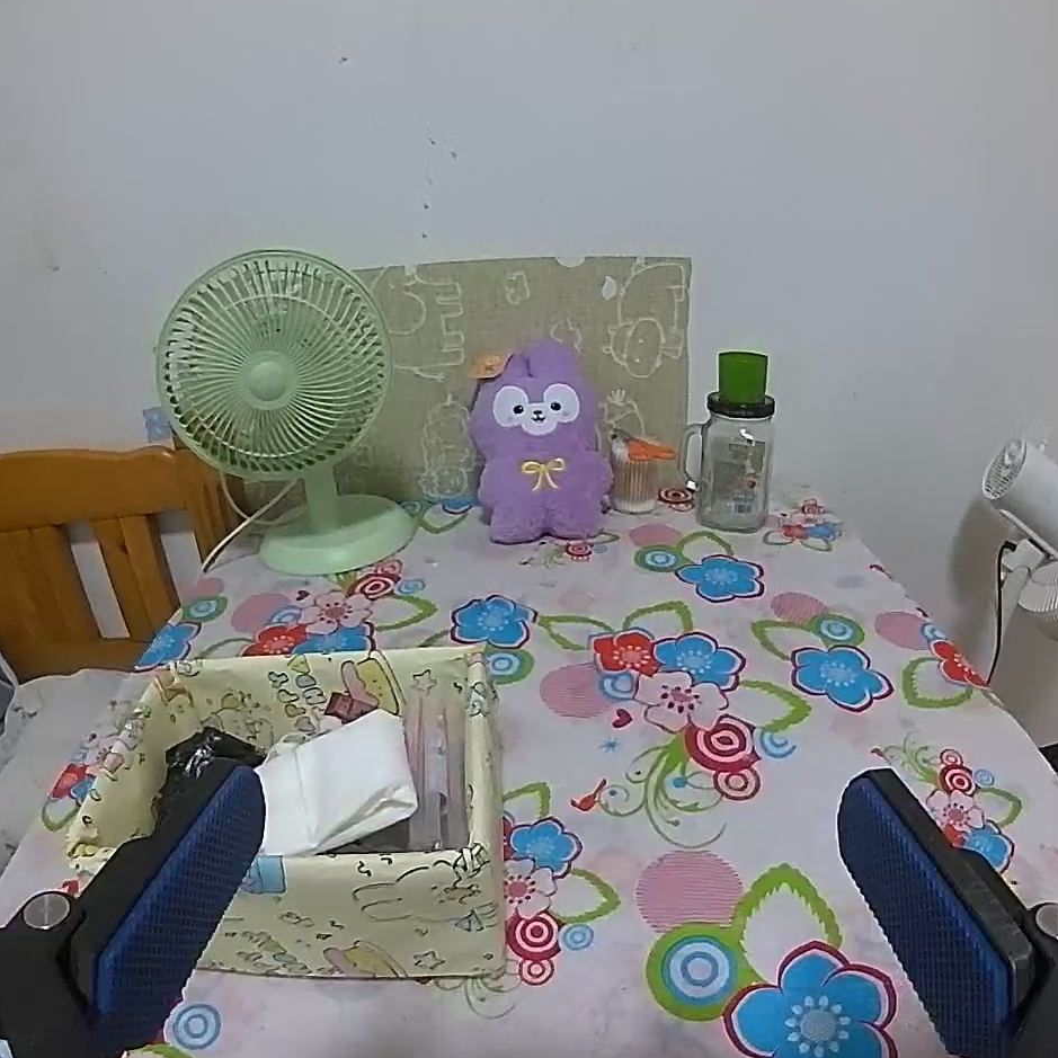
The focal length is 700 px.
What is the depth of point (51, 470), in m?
0.75
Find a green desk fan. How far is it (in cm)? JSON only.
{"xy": [273, 350], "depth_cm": 53.8}
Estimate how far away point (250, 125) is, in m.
0.62
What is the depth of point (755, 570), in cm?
65.0
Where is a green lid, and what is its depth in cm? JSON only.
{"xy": [737, 371], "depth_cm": 66.5}
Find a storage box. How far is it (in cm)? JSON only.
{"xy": [336, 915], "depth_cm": 25.5}
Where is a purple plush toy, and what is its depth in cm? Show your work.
Location: (549, 473)
Endpoints: (478, 448), (596, 435)
Size in pixels = sqrt((596 - 478)^2 + (448 - 435)^2) = 119 px
True size: about 12.5 cm
Depth = focal length * true size / size in pixels = 700 * 12.5 / 119 = 73.5 cm
